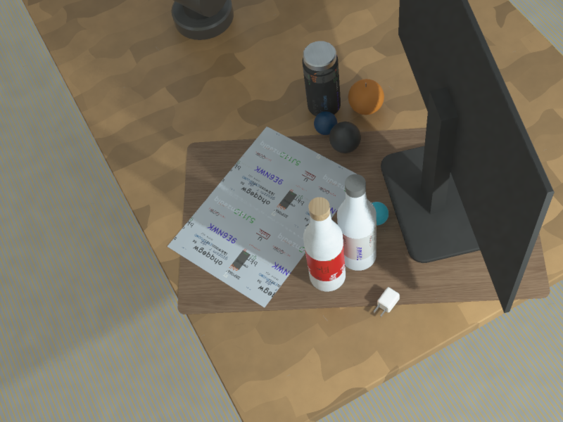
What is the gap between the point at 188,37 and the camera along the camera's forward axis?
1629 millimetres

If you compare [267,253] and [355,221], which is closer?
[355,221]

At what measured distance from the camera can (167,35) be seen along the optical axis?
5.403ft

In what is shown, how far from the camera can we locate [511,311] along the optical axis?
2221mm

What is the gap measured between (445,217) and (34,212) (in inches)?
62.07

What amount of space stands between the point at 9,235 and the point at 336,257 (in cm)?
157.0

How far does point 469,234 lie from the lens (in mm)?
1346

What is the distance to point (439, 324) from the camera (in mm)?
1286

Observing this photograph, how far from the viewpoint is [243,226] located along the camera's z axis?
1408 mm

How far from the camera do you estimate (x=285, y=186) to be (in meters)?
1.439

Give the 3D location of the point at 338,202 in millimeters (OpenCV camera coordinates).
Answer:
(99, -15, 1413)

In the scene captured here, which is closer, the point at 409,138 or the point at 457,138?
the point at 457,138

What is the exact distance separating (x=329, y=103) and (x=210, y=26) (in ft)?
1.036

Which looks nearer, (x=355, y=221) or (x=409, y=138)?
(x=355, y=221)

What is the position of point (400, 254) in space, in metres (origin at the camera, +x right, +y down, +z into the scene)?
(0.199, 0.073, 1.351)

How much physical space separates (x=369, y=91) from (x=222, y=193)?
32.1cm

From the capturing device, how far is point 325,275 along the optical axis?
4.190ft

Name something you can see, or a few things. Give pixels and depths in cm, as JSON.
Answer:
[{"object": "ball", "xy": [345, 137], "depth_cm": 141.6}, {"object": "jar", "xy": [321, 77], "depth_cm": 139.7}, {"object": "bottle", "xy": [357, 225], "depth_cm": 121.7}]
